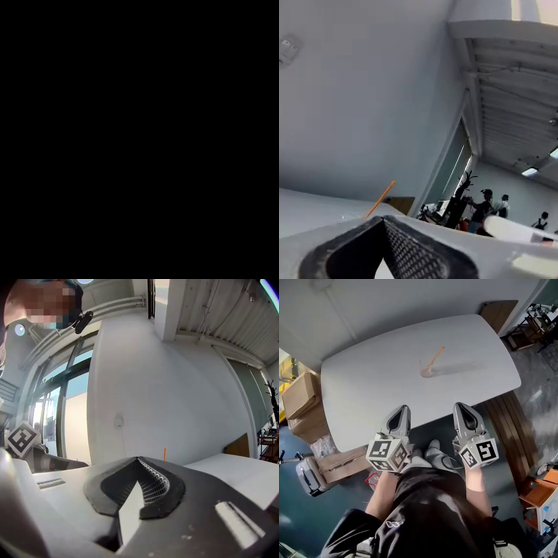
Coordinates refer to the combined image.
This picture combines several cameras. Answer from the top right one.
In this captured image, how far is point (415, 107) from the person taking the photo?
1.187m

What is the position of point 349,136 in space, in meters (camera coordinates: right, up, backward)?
(-0.367, 0.019, -0.738)

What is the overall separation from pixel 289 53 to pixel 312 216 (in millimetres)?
624

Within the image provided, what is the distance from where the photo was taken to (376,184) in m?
1.049

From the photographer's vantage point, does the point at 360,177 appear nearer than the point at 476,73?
Yes

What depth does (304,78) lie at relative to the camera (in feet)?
1.518

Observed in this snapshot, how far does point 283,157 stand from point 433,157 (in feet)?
5.122

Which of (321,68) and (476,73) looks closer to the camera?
(321,68)

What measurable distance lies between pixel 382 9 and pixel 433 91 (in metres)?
0.815

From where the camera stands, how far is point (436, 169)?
1988mm

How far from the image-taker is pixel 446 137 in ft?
6.563

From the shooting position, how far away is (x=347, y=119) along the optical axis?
2.301 feet

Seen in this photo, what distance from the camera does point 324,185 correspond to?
66.9 cm

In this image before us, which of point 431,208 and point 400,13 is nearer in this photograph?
point 400,13

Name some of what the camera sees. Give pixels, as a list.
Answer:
- orange stick (381, 199)

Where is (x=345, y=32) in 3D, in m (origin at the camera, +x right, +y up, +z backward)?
(-0.309, 0.507, -0.550)

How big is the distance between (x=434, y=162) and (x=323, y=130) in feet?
4.964

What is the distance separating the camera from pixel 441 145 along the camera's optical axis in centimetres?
192.5
